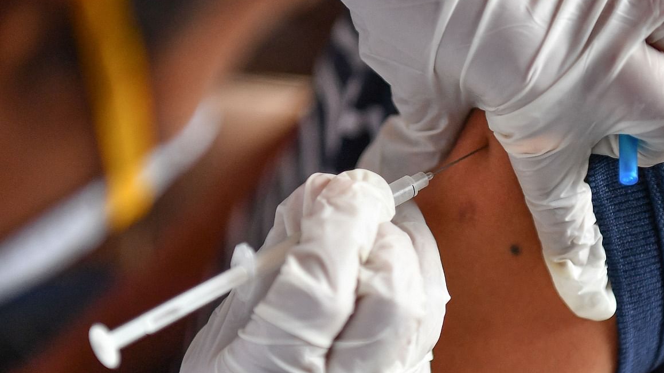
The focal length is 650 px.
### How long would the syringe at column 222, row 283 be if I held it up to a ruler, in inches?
Somewhere around 5.2 in.

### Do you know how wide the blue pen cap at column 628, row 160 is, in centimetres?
That'd be about 0.6 cm.

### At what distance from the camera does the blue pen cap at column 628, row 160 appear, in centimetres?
Roughly 22.2 cm from the viewpoint.

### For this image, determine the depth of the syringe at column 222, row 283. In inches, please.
Estimated at 7.8 in.

